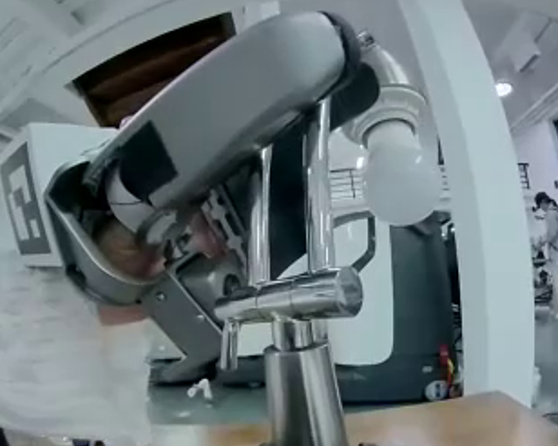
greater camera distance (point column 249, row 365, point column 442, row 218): point column 249, row 365
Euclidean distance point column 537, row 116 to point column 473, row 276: 7.41 m
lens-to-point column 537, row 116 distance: 5.05 m
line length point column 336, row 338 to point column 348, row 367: 0.16 m
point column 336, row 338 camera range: 1.24 m
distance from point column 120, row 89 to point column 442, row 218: 2.31 m
